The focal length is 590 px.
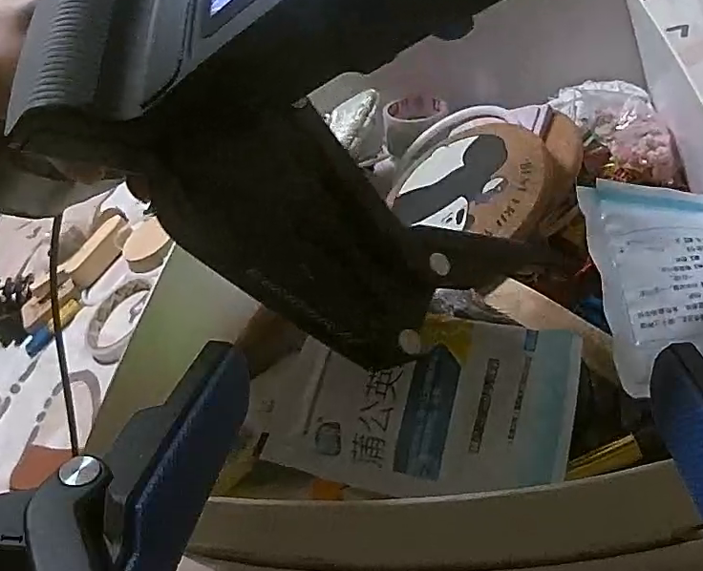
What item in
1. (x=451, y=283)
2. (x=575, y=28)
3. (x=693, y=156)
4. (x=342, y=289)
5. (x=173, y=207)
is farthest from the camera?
(x=575, y=28)

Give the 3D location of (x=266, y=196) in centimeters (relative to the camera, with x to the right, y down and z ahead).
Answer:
(-2.1, -2.1, 14.1)

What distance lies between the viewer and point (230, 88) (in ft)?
0.341

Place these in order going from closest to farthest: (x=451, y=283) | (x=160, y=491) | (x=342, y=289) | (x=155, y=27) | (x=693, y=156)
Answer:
(x=160, y=491) < (x=155, y=27) < (x=342, y=289) < (x=451, y=283) < (x=693, y=156)

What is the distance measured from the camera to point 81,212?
0.732 meters

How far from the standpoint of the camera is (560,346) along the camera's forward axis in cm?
18.3

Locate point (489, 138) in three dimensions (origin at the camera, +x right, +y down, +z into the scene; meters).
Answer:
(0.069, -0.073, 0.283)

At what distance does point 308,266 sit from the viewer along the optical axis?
14.7cm

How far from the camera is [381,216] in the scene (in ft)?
0.519

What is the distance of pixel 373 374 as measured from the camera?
19.6 cm

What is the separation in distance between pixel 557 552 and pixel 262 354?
0.133 meters

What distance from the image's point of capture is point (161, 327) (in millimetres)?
280

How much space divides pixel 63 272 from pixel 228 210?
53.1cm

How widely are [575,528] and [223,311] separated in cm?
22.4

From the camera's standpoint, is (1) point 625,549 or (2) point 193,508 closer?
(2) point 193,508

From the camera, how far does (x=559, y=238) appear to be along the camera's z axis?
24.6 centimetres

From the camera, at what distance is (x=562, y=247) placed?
24.7cm

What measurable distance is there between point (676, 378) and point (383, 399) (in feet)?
0.346

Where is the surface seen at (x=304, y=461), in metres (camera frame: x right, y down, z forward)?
(-0.017, 0.058, 0.189)

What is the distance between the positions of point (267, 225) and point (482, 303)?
11.8 centimetres

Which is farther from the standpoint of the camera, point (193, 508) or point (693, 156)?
point (693, 156)

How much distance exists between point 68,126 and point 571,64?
0.328 meters

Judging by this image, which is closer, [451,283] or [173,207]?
[173,207]
